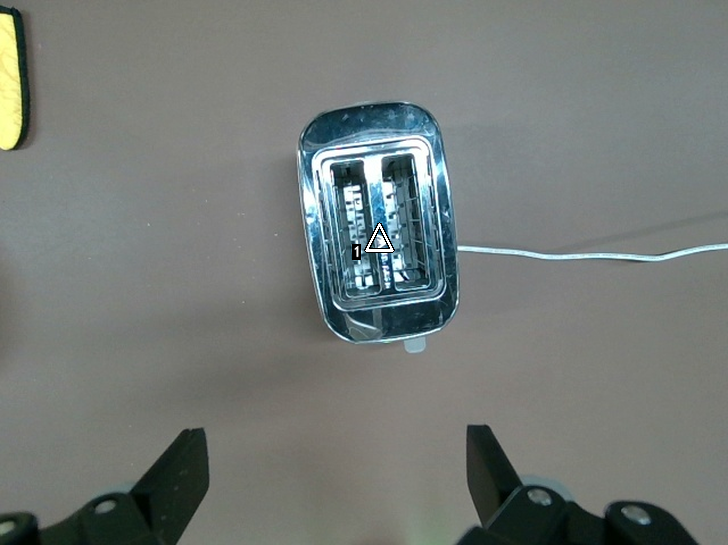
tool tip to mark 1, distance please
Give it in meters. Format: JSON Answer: {"result_m": 0.307}
